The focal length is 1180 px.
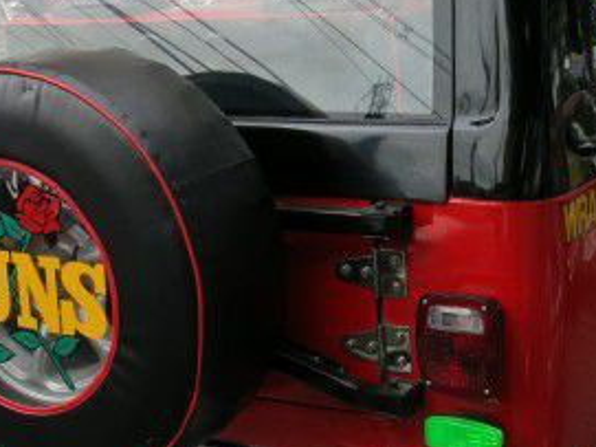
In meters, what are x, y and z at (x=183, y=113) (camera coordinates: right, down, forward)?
(-0.20, -0.19, 2.08)

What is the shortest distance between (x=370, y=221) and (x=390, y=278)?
0.40ft

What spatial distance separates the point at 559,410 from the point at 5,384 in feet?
3.47

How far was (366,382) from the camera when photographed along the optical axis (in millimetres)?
2277

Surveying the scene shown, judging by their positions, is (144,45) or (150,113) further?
(144,45)

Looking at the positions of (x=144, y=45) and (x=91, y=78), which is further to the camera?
(x=144, y=45)

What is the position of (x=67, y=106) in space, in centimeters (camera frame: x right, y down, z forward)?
(-39, -20, 205)

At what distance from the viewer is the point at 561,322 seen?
2.11 m

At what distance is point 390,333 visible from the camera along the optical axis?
2.22m

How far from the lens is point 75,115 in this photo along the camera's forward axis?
2036mm

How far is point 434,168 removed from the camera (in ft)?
6.92

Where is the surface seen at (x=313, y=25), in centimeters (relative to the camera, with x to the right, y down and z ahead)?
(3, -40, 236)

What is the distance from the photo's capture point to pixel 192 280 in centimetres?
203

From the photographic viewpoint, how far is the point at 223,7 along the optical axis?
8.09 ft

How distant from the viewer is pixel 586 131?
218cm

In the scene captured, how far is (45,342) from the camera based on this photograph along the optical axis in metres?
2.28

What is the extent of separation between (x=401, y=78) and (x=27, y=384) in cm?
93

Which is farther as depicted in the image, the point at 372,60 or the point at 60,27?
the point at 60,27

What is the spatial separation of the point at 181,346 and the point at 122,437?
0.76ft

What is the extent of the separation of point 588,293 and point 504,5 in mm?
571

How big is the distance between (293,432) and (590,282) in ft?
2.22
